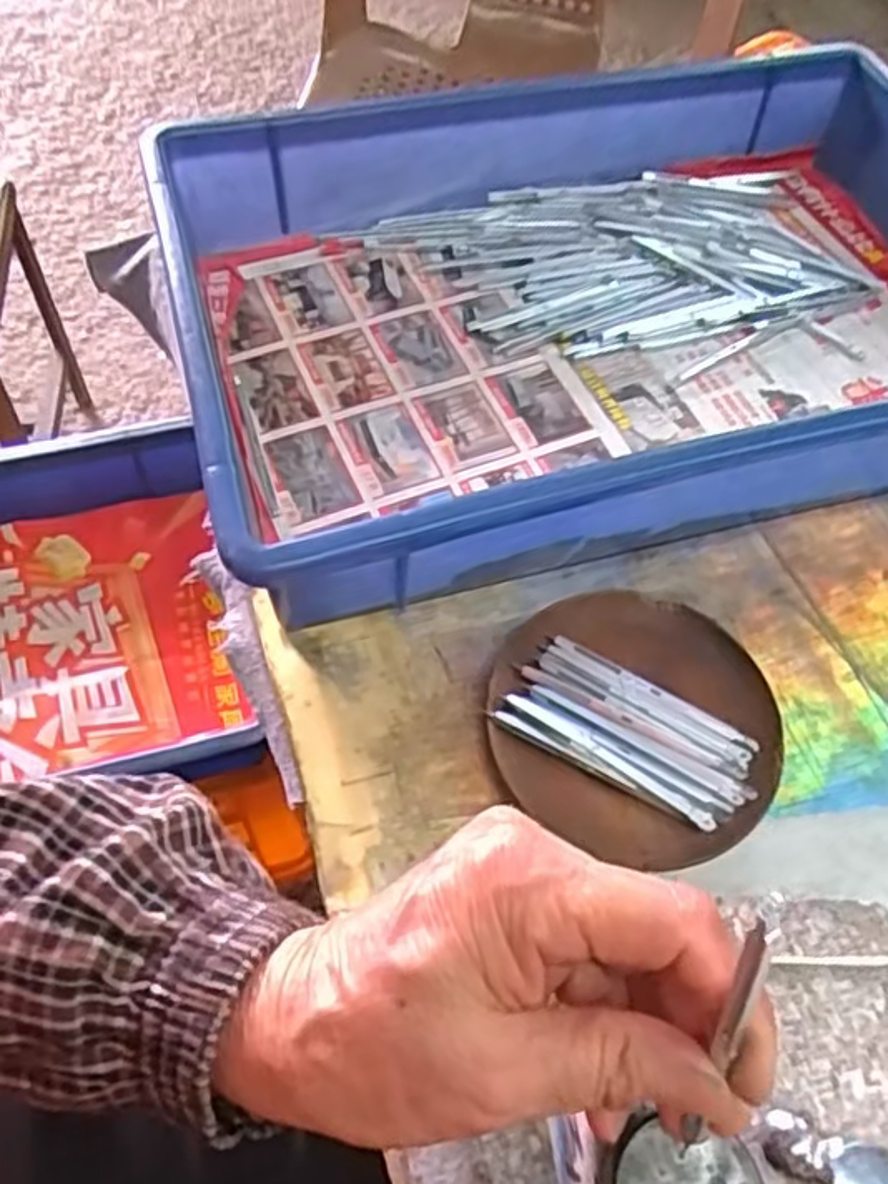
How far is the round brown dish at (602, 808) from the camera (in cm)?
37.6
